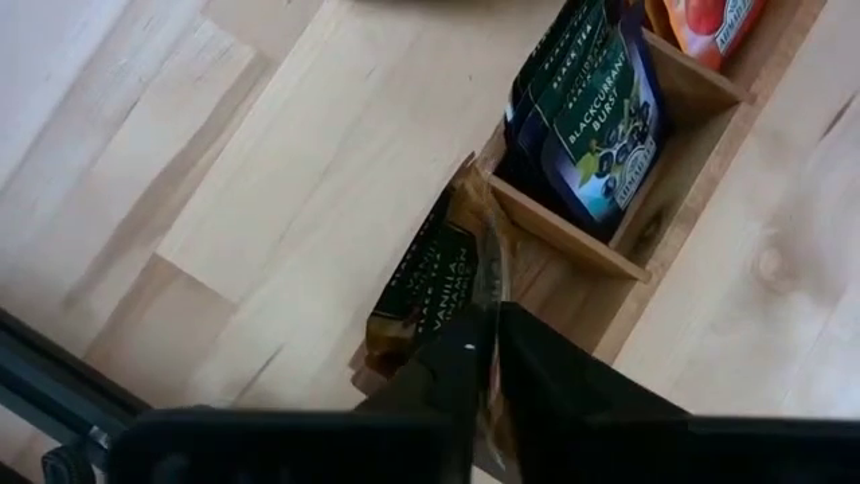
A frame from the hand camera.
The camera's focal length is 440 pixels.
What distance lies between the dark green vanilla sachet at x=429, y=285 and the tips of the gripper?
The fingertips are 22 millimetres from the dark green vanilla sachet at x=429, y=285.
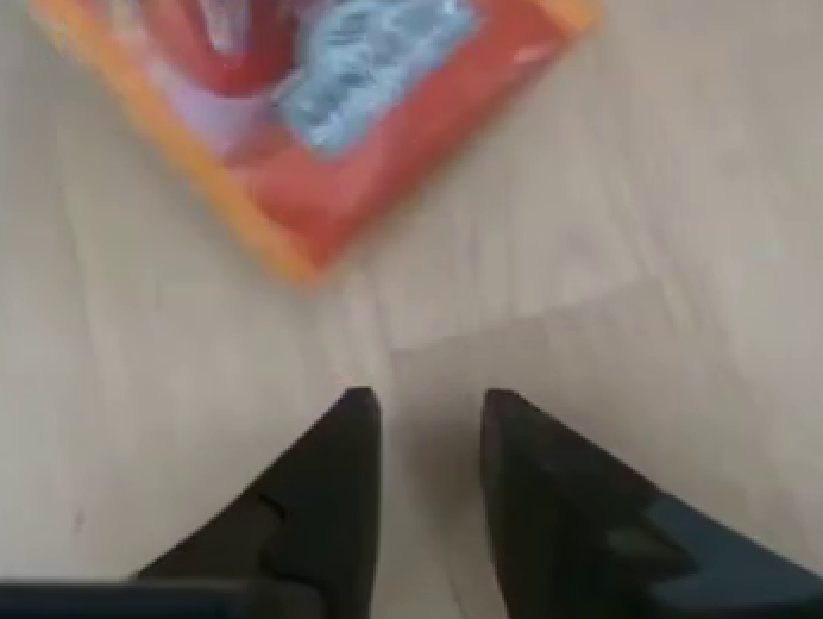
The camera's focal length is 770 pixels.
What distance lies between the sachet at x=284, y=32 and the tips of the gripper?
The fingertips are 62 millimetres from the sachet at x=284, y=32.
